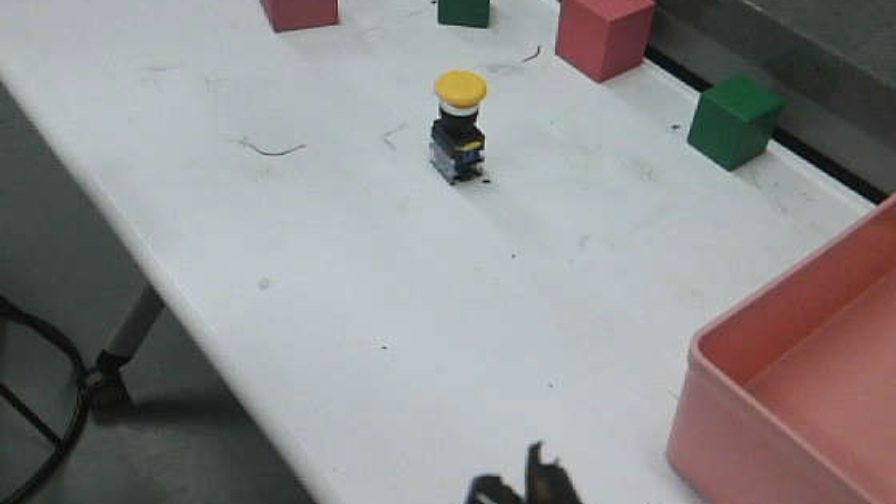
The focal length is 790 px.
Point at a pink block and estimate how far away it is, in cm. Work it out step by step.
Position in the image: (605, 16)
Edge pixels: (559, 19), (649, 37)
Apparent span = √((649 − 559)² + (37 − 19)²) = 92 px
Physical span ≈ 8.2 cm
Distance from the camera = focal length × physical span / apparent span = 790 × 8.2 / 92 = 70.4 cm
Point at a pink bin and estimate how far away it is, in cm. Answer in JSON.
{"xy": [848, 424], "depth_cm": 48.9}
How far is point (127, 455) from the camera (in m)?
1.237
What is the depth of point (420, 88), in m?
0.684
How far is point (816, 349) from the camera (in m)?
0.525
